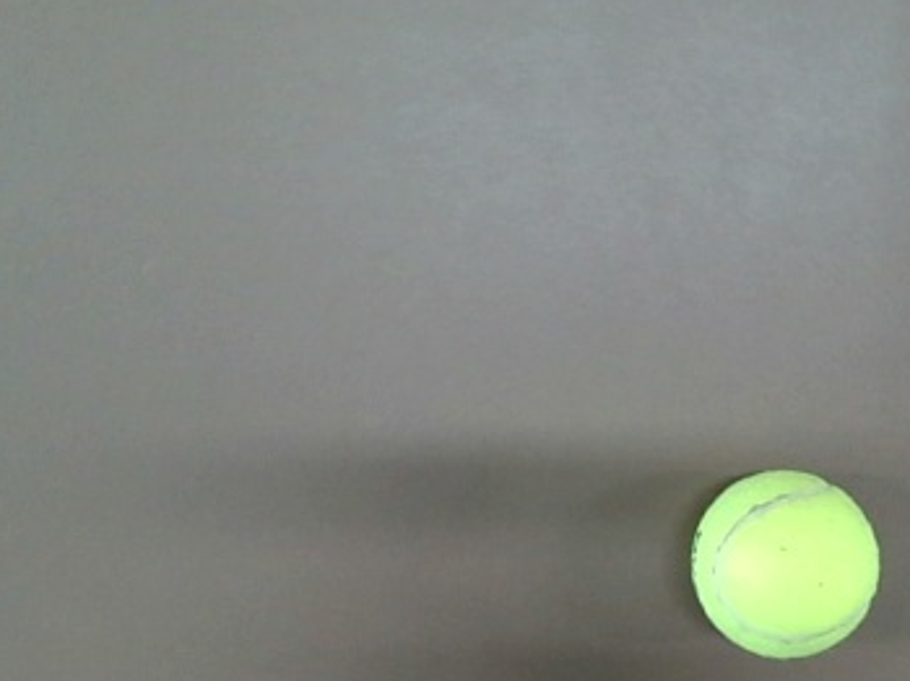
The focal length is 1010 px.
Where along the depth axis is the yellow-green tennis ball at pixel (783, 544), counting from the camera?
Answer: 13.6 in.
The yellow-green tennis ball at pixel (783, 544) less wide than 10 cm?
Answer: Yes.
